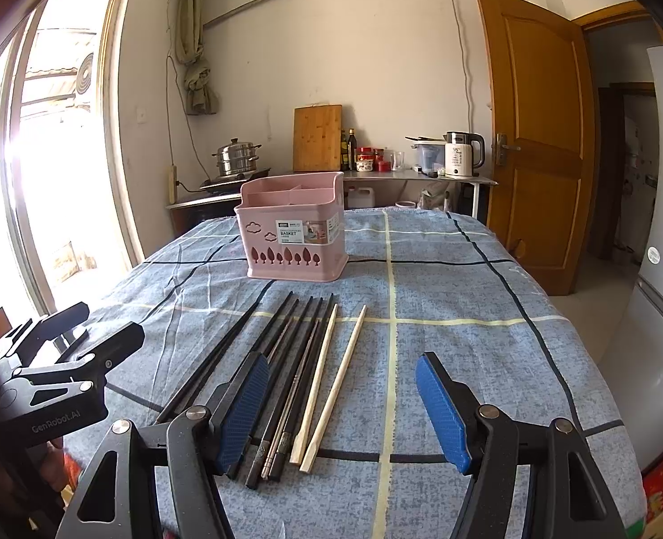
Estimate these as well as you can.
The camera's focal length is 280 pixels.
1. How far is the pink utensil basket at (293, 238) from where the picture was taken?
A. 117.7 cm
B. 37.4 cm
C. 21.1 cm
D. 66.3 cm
B.
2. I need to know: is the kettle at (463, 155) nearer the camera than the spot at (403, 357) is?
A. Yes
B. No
B.
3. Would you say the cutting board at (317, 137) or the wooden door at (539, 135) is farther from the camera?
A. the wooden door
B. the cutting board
B.
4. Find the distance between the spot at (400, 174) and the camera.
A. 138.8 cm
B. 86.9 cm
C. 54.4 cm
A.
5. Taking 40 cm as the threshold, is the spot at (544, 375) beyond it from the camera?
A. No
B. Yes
A.
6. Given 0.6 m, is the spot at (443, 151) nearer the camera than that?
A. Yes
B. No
B.
